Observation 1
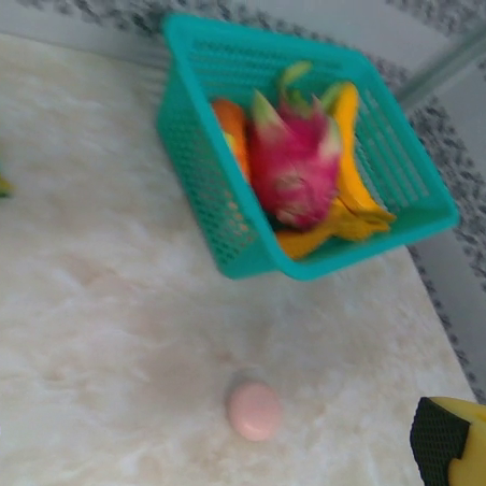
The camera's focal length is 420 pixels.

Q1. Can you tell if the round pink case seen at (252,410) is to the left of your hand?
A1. nope

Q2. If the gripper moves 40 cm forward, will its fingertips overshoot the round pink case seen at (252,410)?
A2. yep

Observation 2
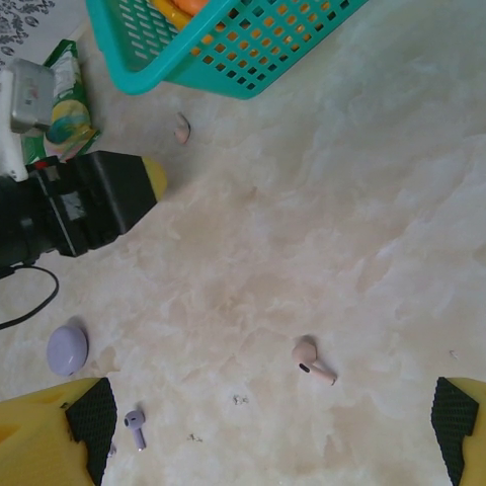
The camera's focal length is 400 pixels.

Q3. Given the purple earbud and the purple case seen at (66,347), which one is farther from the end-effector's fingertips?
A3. the purple case

